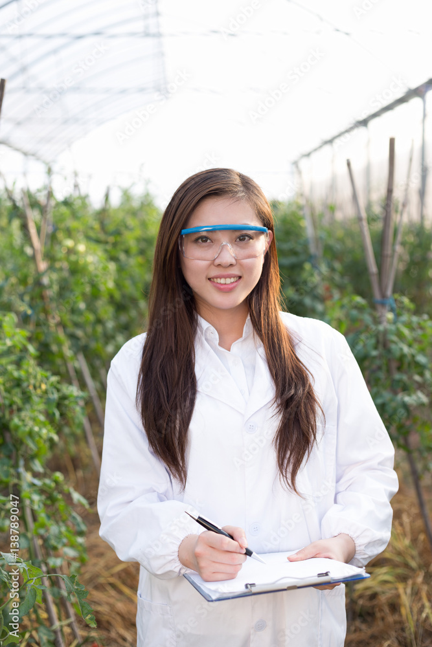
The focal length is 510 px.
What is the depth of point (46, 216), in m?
2.773
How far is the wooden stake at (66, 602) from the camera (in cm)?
201.6
